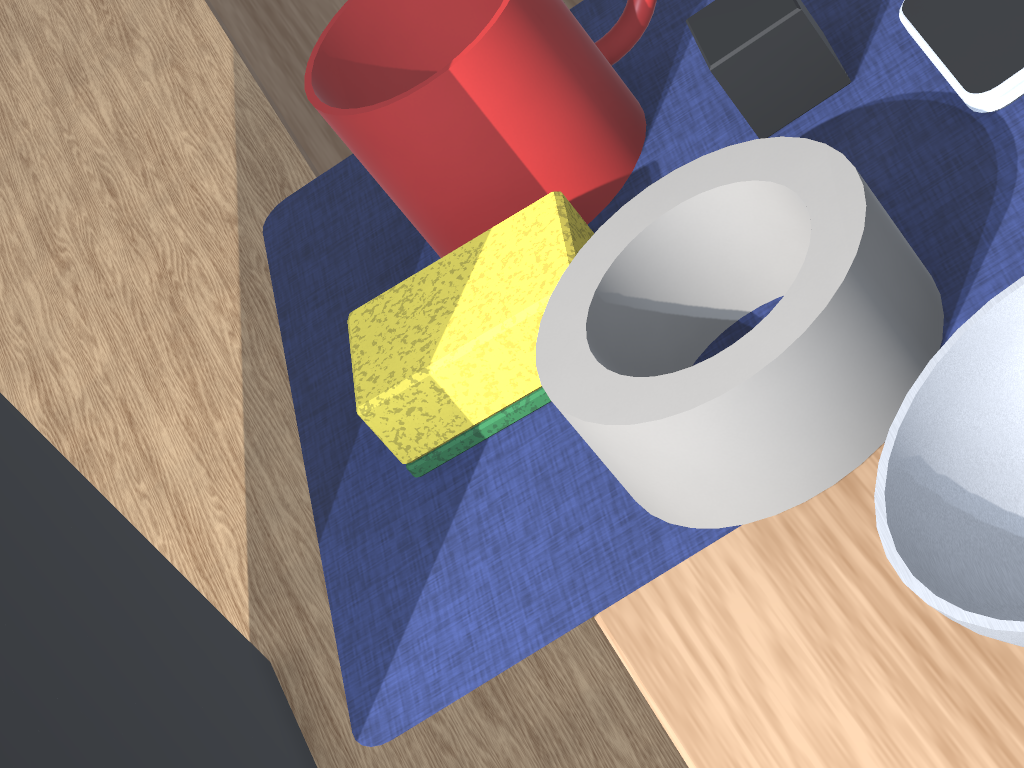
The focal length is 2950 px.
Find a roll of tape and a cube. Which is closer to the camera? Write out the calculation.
Roll of tape: pixel (778, 377), depth ≈ 81.8 cm
Cube: pixel (768, 59), depth ≈ 95.9 cm
Comparison: 81.8 < 95.9
Closer: roll of tape
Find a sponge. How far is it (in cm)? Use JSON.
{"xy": [463, 338], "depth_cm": 93.3}
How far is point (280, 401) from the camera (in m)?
2.57
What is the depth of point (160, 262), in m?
2.85
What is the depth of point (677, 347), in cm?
91.2
